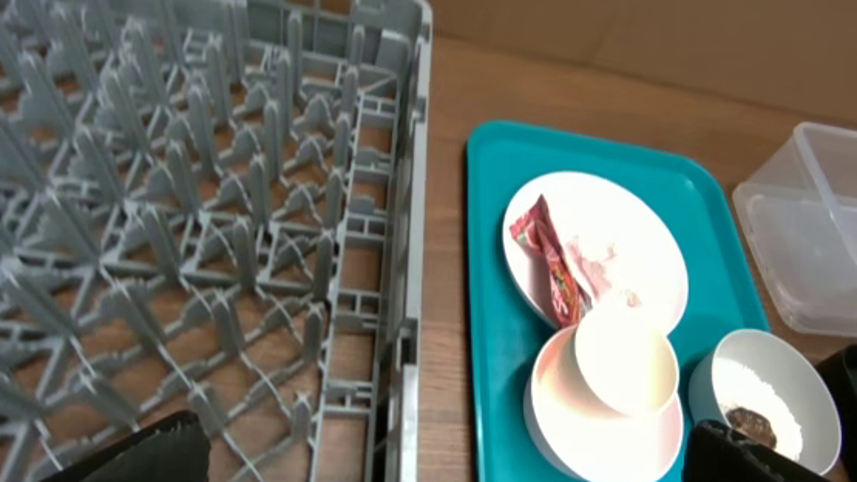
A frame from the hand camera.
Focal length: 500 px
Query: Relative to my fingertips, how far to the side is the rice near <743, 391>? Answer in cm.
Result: right: 25.7 centimeters
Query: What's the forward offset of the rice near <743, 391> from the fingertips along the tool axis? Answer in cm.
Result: approx. 27.0 centimeters
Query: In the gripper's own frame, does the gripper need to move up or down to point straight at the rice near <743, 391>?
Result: down
